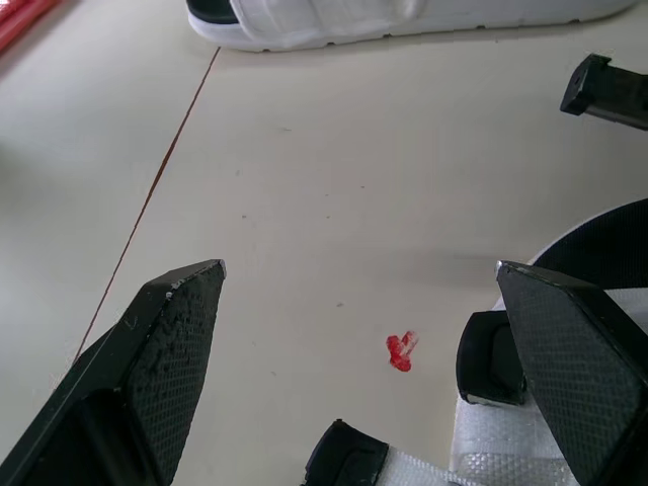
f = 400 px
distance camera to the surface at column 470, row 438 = 11 centimetres
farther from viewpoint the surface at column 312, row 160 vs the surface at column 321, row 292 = The surface at column 312, row 160
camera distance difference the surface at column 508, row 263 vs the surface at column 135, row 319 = 3 centimetres
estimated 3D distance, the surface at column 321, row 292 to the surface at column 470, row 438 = 8 centimetres
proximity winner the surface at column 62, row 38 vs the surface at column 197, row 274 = The surface at column 197, row 274
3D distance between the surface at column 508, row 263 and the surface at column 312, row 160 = 12 centimetres
